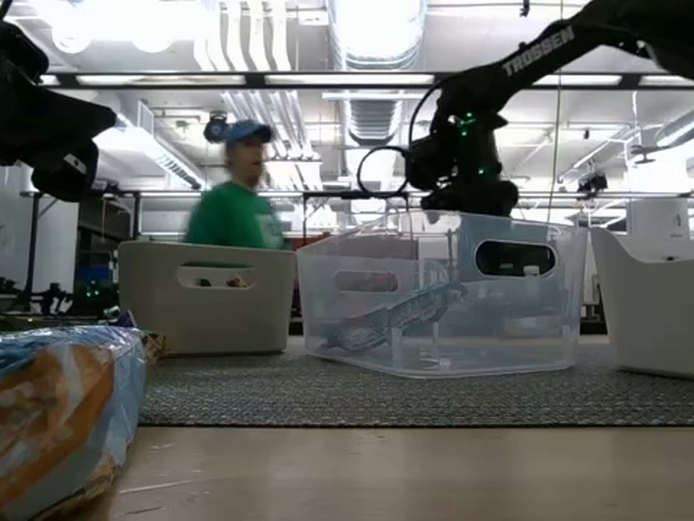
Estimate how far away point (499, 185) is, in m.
0.55
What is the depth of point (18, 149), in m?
0.38
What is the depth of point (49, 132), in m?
0.35
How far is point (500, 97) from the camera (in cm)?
64.3
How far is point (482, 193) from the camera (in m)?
0.56
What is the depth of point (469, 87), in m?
0.64
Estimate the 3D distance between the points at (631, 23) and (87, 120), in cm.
53.4
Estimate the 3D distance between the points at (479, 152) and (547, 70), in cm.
13.1
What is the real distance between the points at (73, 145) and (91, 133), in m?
0.02
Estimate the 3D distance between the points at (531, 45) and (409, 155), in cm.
21.2
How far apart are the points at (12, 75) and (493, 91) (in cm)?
52.2
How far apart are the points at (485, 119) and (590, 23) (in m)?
0.16
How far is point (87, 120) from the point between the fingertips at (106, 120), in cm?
1.3
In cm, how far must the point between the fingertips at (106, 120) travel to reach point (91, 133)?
1.6
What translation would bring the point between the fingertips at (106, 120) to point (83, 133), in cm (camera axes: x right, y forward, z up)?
-1.7, -0.1, -1.0
